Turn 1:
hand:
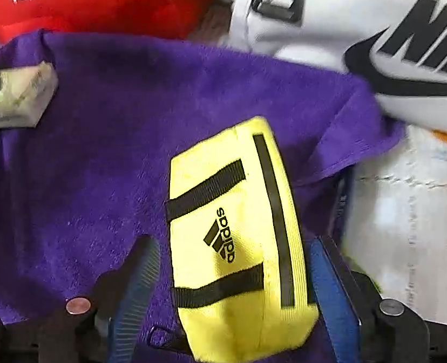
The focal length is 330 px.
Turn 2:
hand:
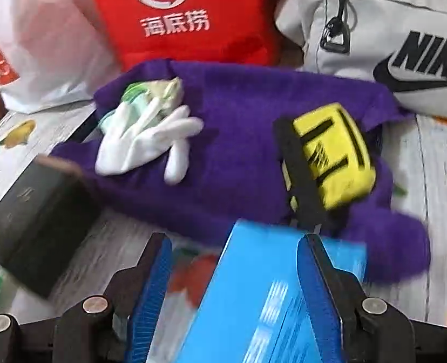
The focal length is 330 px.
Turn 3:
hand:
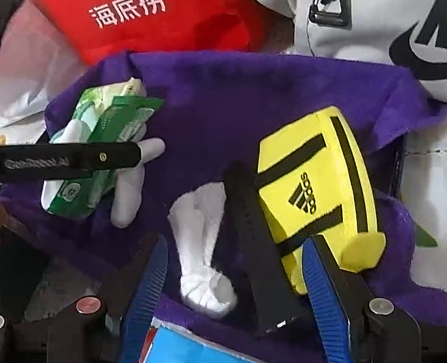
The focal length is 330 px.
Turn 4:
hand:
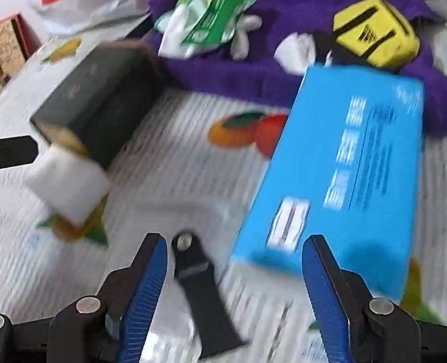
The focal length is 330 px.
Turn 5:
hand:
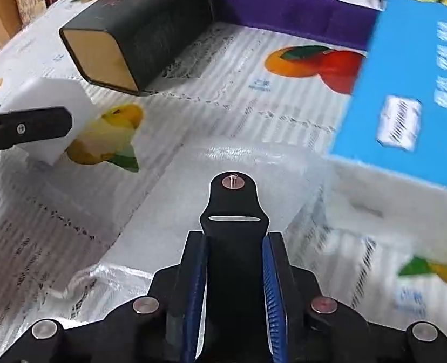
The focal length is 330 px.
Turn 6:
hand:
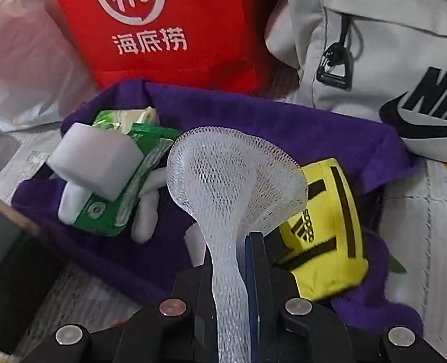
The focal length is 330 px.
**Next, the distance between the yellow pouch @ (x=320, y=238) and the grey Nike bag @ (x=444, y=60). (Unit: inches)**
The vector from the yellow pouch @ (x=320, y=238) to the grey Nike bag @ (x=444, y=60) has a length of 6.6 in.

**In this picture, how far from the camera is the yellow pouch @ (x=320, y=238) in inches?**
The yellow pouch @ (x=320, y=238) sits 8.4 in from the camera.

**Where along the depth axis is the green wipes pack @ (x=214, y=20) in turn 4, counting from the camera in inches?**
The range from the camera to the green wipes pack @ (x=214, y=20) in turn 4 is 13.2 in.

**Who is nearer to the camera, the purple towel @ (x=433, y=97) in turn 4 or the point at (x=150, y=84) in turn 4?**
Between the purple towel @ (x=433, y=97) in turn 4 and the point at (x=150, y=84) in turn 4, the one that comes first in depth is the purple towel @ (x=433, y=97) in turn 4.

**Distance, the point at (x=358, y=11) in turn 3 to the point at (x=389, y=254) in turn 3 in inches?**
The segment joining the point at (x=358, y=11) in turn 3 and the point at (x=389, y=254) in turn 3 has a length of 6.3 in.

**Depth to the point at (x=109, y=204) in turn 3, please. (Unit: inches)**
The distance between the camera and the point at (x=109, y=204) in turn 3 comes out to 10.3 in.

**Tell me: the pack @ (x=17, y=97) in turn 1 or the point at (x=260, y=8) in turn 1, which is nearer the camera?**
The pack @ (x=17, y=97) in turn 1 and the point at (x=260, y=8) in turn 1 differ in depth, and the closer of them is the point at (x=260, y=8) in turn 1.

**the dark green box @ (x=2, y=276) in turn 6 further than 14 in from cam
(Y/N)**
N.

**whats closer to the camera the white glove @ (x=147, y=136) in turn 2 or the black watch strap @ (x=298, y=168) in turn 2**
In the depth comparison of the white glove @ (x=147, y=136) in turn 2 and the black watch strap @ (x=298, y=168) in turn 2, the closer one is the black watch strap.

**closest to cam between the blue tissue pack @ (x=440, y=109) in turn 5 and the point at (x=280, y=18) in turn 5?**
When the blue tissue pack @ (x=440, y=109) in turn 5 and the point at (x=280, y=18) in turn 5 are compared by distance to the camera, the closer is the blue tissue pack @ (x=440, y=109) in turn 5.

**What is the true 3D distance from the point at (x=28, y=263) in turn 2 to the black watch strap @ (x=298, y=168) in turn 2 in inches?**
The vector from the point at (x=28, y=263) in turn 2 to the black watch strap @ (x=298, y=168) in turn 2 has a length of 9.8 in.

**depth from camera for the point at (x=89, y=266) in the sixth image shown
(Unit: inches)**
The point at (x=89, y=266) in the sixth image shown appears at a camera distance of 9.7 in.

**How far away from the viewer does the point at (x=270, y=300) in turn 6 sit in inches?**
The camera is separated from the point at (x=270, y=300) in turn 6 by 3.2 in.

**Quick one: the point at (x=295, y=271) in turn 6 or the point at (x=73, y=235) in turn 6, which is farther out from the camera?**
Out of the point at (x=73, y=235) in turn 6 and the point at (x=295, y=271) in turn 6, the one further from the camera is the point at (x=73, y=235) in turn 6.

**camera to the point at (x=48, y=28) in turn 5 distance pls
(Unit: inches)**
The picture puts the point at (x=48, y=28) in turn 5 at a depth of 15.7 in.

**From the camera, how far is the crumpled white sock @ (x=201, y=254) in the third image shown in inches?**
Along the camera's viewing axis, the crumpled white sock @ (x=201, y=254) in the third image shown is 7.8 in out.

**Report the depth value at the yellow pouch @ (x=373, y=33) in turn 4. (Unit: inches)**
From the look of it, the yellow pouch @ (x=373, y=33) in turn 4 is 10.8 in from the camera.

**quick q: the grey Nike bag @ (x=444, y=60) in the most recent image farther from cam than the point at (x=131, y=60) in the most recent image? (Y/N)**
N.

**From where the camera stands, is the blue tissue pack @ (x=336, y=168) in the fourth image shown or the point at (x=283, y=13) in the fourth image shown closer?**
The nearer to the camera, of the blue tissue pack @ (x=336, y=168) in the fourth image shown and the point at (x=283, y=13) in the fourth image shown, is the blue tissue pack @ (x=336, y=168) in the fourth image shown.

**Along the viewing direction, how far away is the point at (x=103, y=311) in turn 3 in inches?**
The camera depth at the point at (x=103, y=311) in turn 3 is 3.0 in.

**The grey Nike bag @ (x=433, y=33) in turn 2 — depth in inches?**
The distance between the camera and the grey Nike bag @ (x=433, y=33) in turn 2 comes out to 9.9 in.

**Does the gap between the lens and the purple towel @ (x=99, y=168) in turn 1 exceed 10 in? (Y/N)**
N.

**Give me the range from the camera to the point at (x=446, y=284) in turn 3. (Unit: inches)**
From the lens, the point at (x=446, y=284) in turn 3 is about 6.0 in away.

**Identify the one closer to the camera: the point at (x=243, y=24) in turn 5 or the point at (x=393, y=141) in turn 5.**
Between the point at (x=393, y=141) in turn 5 and the point at (x=243, y=24) in turn 5, the nearer to the camera turns out to be the point at (x=393, y=141) in turn 5.

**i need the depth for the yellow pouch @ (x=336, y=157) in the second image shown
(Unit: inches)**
The camera is separated from the yellow pouch @ (x=336, y=157) in the second image shown by 10.2 in.

